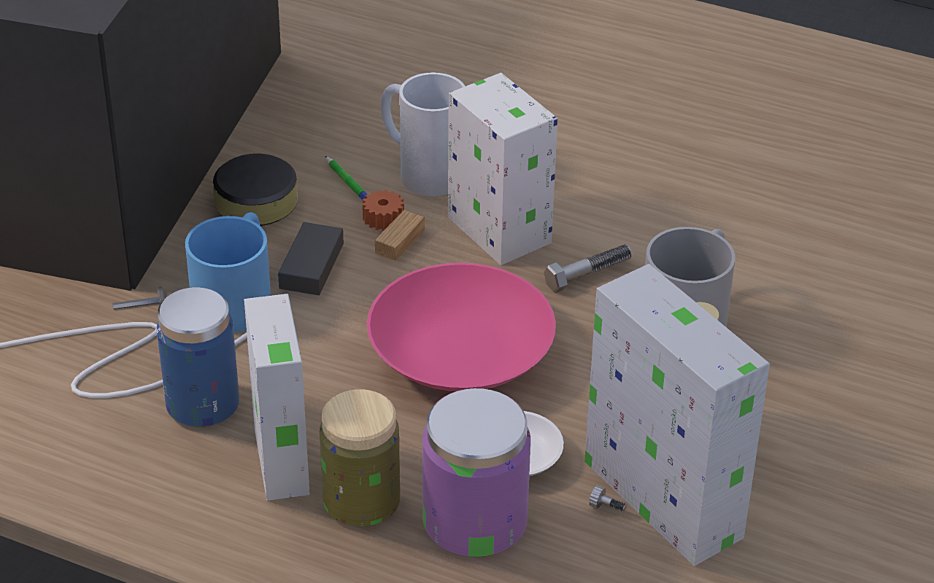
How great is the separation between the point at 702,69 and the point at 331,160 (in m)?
0.449

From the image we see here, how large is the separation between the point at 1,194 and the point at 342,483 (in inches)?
19.12

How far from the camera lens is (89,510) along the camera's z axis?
1.719 m

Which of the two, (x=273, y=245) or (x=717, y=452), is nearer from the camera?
(x=717, y=452)

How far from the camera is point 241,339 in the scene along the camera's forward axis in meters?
1.884

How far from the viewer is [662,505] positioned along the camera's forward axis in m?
1.682

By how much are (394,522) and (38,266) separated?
1.596 feet

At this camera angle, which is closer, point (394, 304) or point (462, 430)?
point (462, 430)

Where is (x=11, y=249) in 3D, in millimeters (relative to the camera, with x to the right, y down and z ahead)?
(-446, -41, 1949)

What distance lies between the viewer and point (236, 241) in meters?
1.918

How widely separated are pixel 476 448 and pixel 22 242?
576 mm

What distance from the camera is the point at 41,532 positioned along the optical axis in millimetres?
1704

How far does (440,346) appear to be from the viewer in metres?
1.879

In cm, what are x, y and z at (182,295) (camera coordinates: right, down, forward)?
(-25.1, 0.4, 175.7)

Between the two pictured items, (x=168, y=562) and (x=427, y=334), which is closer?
(x=168, y=562)

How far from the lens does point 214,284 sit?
1.858m

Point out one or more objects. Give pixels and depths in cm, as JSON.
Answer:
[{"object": "mug", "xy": [230, 261], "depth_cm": 193.4}, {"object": "can", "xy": [255, 187], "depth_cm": 201.2}]

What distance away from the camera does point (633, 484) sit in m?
1.712
